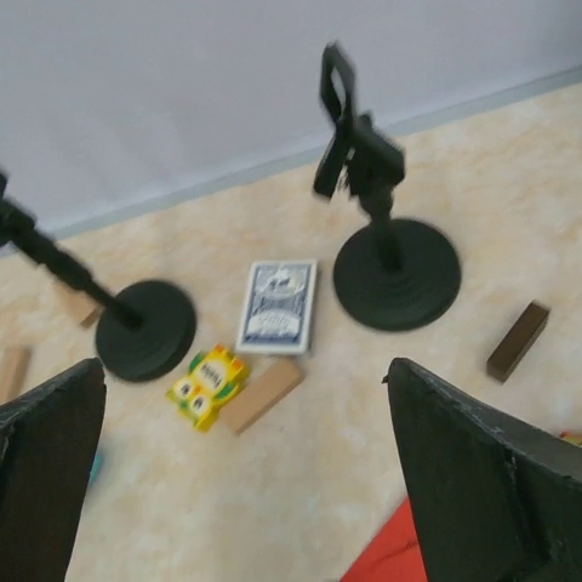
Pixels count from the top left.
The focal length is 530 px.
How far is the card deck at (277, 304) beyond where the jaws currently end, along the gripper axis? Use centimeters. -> 21.7
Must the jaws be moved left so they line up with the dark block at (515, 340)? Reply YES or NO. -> NO
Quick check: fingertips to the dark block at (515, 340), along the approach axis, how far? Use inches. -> 5.5
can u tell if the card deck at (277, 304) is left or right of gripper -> right
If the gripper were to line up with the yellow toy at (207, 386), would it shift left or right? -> left
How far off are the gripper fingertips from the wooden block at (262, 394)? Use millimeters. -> 302
